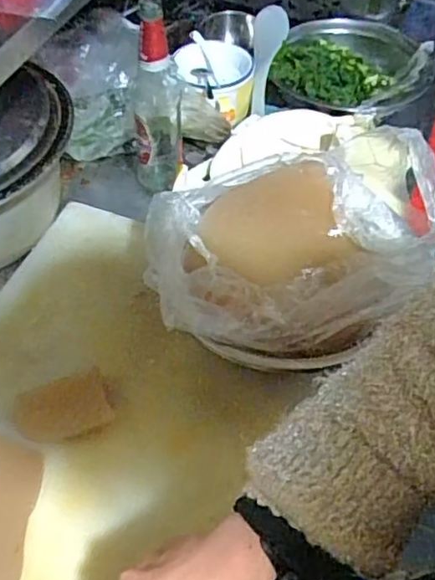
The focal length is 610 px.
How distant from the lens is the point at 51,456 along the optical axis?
59.8 cm

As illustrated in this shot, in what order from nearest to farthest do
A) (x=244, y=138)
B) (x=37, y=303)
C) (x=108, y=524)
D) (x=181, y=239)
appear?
(x=108, y=524) < (x=181, y=239) < (x=37, y=303) < (x=244, y=138)

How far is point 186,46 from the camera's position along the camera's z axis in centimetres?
93.3

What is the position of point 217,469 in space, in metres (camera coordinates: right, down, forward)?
(0.000, 0.175, 0.601)

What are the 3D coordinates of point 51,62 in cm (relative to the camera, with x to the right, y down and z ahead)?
(-21.9, -30.0, 78.4)

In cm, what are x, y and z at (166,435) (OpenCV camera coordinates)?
(-5.2, 14.6, 61.0)

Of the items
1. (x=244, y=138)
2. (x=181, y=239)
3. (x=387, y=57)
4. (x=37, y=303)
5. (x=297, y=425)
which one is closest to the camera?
(x=297, y=425)

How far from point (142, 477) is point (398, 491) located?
29.1 centimetres

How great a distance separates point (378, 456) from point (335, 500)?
38 millimetres

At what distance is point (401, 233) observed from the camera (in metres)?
0.677

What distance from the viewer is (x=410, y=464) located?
0.376 metres

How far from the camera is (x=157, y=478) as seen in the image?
0.595 meters

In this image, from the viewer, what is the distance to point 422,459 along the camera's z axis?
0.375m

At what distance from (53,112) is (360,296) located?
459 millimetres

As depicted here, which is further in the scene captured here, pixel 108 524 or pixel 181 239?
pixel 181 239

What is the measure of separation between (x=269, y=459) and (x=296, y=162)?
1.269 ft

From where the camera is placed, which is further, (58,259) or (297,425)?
(58,259)

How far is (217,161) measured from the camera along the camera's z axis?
0.848 m

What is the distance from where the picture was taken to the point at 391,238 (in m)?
0.668

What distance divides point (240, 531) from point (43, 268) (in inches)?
18.52

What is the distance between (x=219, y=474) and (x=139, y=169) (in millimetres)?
448

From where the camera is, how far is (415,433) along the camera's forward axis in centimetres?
37.6

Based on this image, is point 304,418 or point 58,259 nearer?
point 304,418
